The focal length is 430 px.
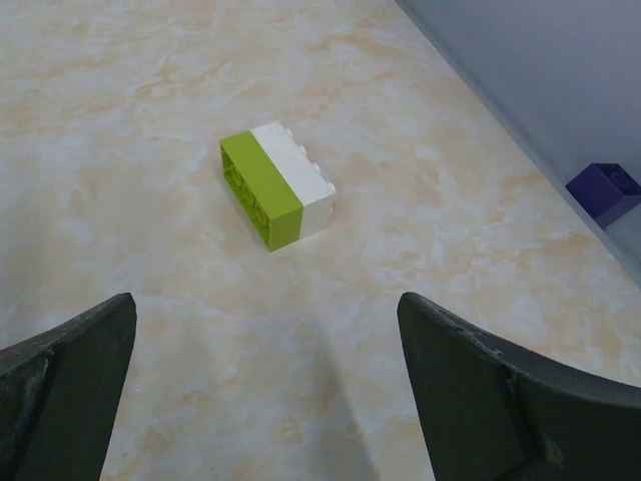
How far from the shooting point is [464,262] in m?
0.256

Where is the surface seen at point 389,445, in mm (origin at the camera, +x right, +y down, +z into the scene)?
(30, 92, 196)

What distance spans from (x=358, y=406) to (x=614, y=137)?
262mm

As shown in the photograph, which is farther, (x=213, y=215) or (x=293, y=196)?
(x=213, y=215)

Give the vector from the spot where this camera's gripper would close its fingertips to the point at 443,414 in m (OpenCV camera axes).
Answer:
(0.049, 0.024, -0.033)

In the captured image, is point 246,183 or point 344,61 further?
point 344,61

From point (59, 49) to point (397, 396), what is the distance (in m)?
0.356

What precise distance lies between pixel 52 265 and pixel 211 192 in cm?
9.9

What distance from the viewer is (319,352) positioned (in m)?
0.216

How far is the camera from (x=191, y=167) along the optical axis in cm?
27.4

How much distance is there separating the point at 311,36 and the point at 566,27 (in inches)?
7.39

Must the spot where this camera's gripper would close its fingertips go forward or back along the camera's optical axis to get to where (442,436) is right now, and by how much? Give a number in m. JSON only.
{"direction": "back", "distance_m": 0.033}

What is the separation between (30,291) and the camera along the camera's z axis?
0.215 meters

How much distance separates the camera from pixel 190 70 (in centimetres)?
32.8

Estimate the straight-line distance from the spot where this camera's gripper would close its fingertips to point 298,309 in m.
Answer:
0.082

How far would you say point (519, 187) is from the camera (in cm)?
29.4

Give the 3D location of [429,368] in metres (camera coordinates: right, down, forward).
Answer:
(0.030, 0.036, 0.125)

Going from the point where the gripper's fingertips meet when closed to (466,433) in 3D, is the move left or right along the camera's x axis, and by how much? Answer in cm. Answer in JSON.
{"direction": "right", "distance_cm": 5.1}

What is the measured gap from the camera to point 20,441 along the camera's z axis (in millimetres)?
74

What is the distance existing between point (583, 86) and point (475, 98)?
70 mm

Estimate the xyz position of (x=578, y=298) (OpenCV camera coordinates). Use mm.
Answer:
(142, 32, 251)

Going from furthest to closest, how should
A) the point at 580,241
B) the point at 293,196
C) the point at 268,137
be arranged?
1. the point at 580,241
2. the point at 268,137
3. the point at 293,196

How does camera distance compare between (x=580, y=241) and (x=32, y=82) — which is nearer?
(x=580, y=241)

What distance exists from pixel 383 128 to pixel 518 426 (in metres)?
0.258

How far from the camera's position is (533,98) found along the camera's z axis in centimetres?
36.3

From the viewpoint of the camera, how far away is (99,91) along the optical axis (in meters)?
0.305

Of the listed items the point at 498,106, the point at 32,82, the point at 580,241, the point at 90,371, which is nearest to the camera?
the point at 90,371
